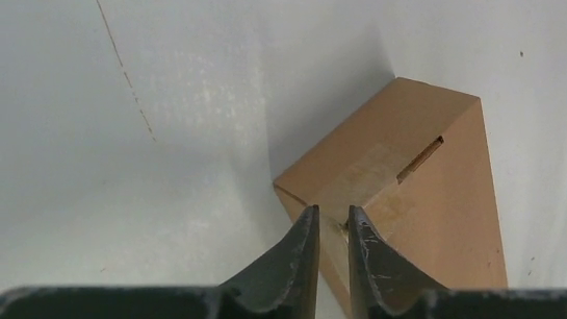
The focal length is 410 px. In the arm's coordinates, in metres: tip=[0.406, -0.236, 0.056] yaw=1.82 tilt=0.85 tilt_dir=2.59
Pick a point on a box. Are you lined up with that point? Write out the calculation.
Box: pixel (416, 186)
Going straight down, the gripper lands at: (265, 170)
Offset right in the picture ~ 0.043 m
Offset up in the picture ~ -0.003 m
Picture right, in the arm's axes = (cos(yaw), sin(yaw)) = (cos(1.82), sin(1.82)) = (-0.247, 0.969)
Picture up, in the arm's axes = (-sin(yaw), cos(yaw)) = (-0.969, -0.247)
Move = offset right * picture right + offset up * picture up = 0.043 * (-0.247, 0.969) + (-0.003) * (-0.969, -0.247) = (-0.008, 0.042) m
New position = tip + move = (0.406, -0.236) + (-0.008, 0.042) = (0.398, -0.194) m
Length of the move = sqrt((-0.008)**2 + 0.042**2) = 0.043 m
Lined up (within 0.02 m)? 0.043 >= 0.02, so no
